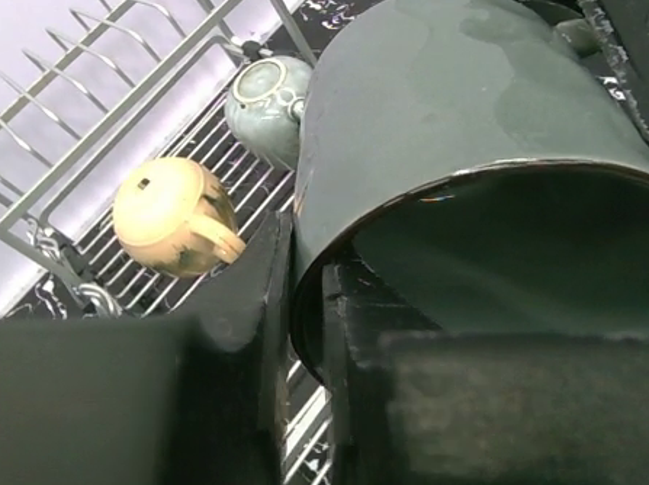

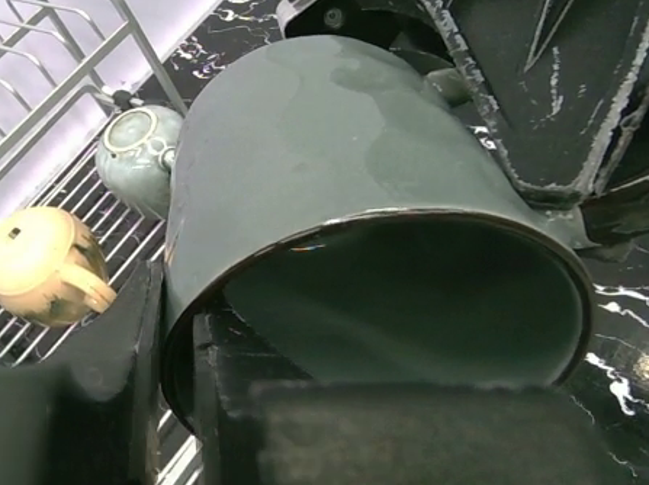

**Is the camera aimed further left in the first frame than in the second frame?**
yes

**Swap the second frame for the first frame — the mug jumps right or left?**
right

